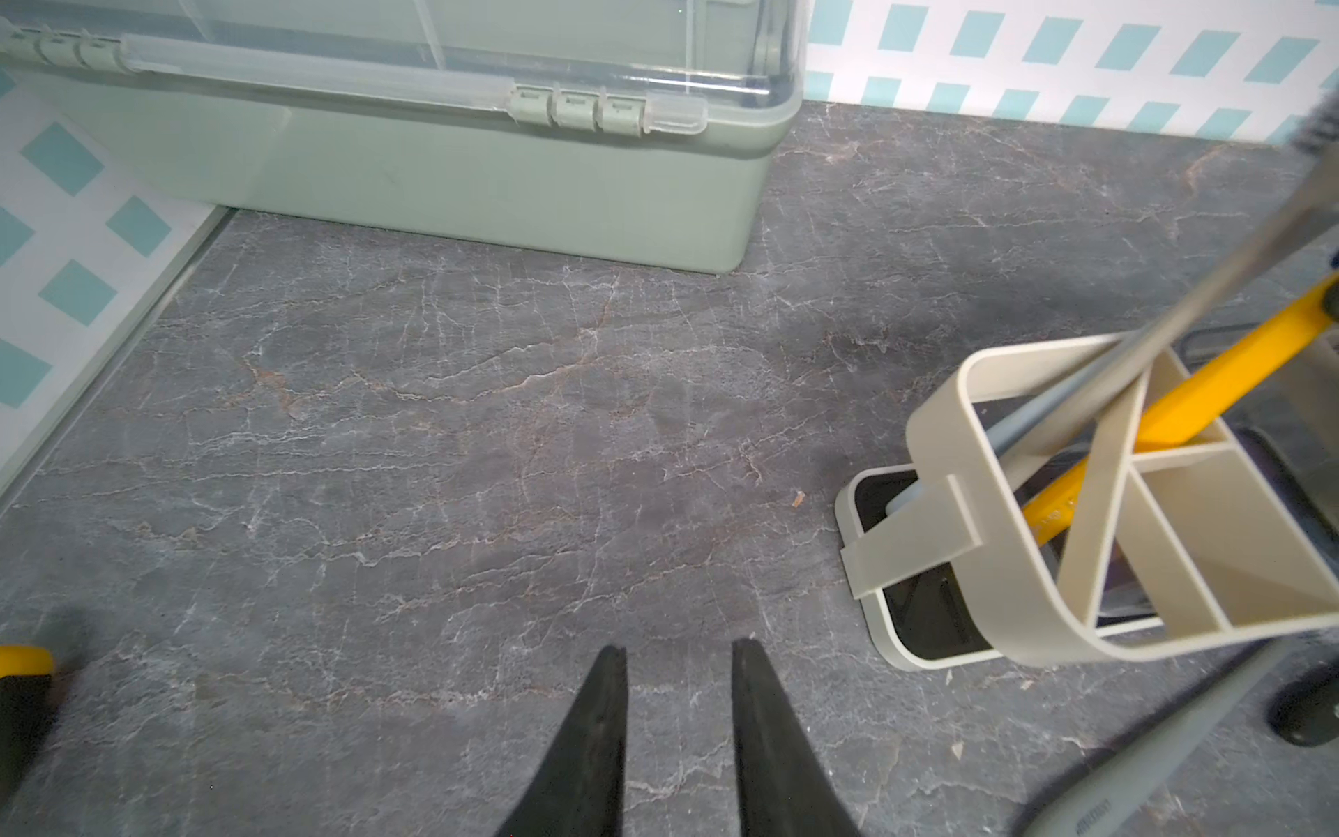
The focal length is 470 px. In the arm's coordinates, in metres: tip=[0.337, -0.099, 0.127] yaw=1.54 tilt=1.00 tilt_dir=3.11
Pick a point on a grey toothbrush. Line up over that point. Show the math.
Grey toothbrush: pixel (1109, 794)
Spot straight below the gripper: (677, 685)
Gap right in the image ≈ 0.164 m
Gap up in the image ≈ -0.036 m
Image right, in the arm's axes = (cos(yaw), sin(yaw)) = (cos(1.54), sin(1.54)) = (0.031, 1.000)
Image up, in the arm's axes = (-sin(yaw), cos(yaw)) = (-1.000, 0.031)
Move = gap right × image right + gap up × image up = 0.164 × (0.031, 1.000) + (-0.036) × (-1.000, 0.031) = (0.041, 0.163) m
New position = tip + move = (0.337, -0.099) + (0.041, 0.163) = (0.378, 0.064) m
Distance to move = √(0.041² + 0.163²) = 0.168 m
Lined up already (within 0.02 m)? 0.168 ≥ 0.02, so no
